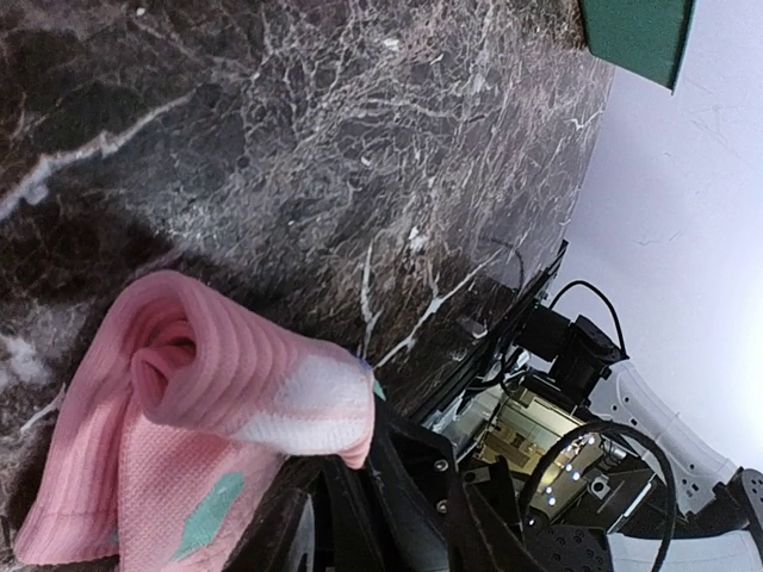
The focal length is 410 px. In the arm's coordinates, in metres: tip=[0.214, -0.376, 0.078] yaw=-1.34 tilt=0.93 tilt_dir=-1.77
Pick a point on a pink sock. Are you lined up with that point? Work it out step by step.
Pink sock: pixel (227, 370)
Going straight down, the gripper lands at: (320, 455)
Offset right in the image ~ -0.008 m
Offset up in the image ~ 0.037 m
Image right, in the arm's axes = (cos(yaw), sin(yaw)) = (cos(-1.34), sin(-1.34)) = (0.229, -0.973)
Image up, in the arm's axes = (-sin(yaw), cos(yaw)) = (0.973, 0.229)
Move = offset right * image right + offset up * image up = -0.008 * (0.229, -0.973) + 0.037 * (0.973, 0.229) = (0.034, 0.016) m
New position = tip + move = (0.214, -0.376) + (0.034, 0.016) = (0.248, -0.360) m
Distance to move = sqrt(0.034**2 + 0.016**2) = 0.038 m
Lined up (within 0.02 m)? 0.038 >= 0.02, so no
